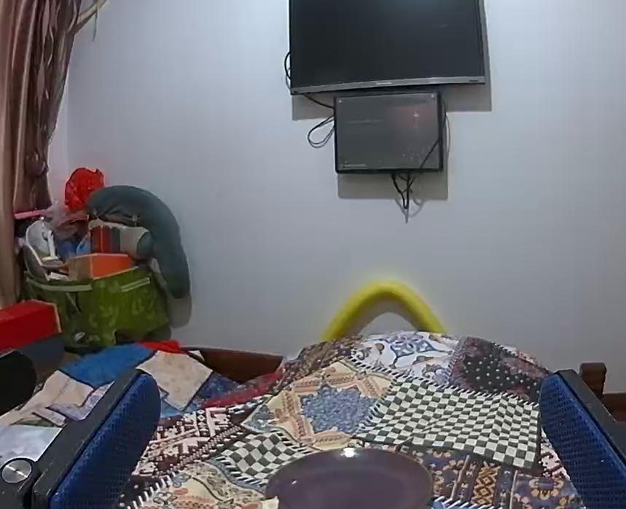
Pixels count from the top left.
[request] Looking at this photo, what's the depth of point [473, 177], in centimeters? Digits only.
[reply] 153.0
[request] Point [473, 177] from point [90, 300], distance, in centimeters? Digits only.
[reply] 152.8
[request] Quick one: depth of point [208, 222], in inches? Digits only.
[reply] 75.3
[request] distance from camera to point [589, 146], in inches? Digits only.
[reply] 53.7
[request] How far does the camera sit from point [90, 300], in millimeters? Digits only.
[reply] 1629
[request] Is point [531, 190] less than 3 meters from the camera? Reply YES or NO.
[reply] YES
